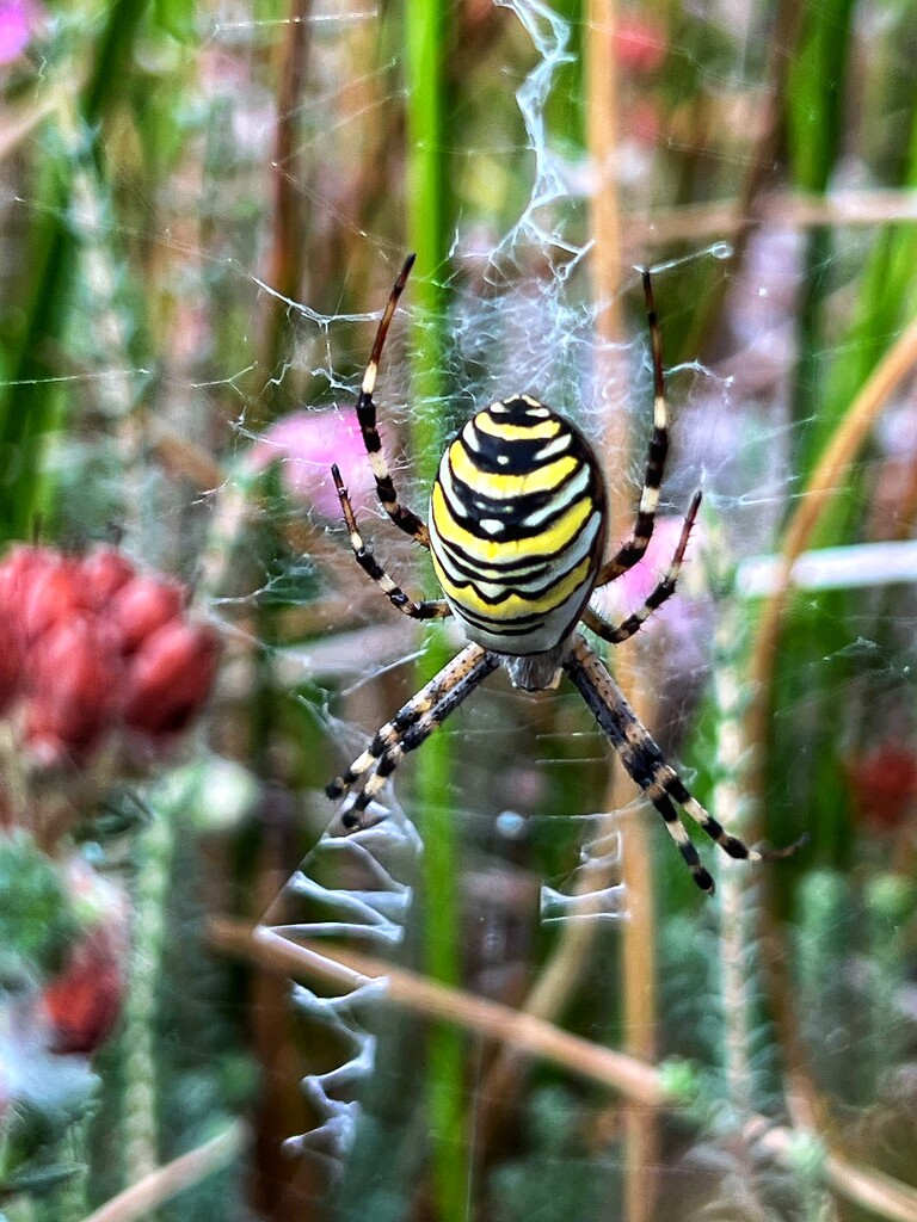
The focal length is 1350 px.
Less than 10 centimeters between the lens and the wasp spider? Yes.
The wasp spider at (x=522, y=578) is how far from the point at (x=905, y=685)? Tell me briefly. Just about 4.3 centimeters.
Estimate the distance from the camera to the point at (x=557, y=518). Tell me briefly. 7.4 centimeters from the camera.
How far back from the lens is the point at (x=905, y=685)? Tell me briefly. Depth: 10.4 centimeters.
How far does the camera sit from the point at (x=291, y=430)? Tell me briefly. About 9.4 centimeters.
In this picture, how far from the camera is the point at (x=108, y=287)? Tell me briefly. Somewhere near 8.0 centimeters.
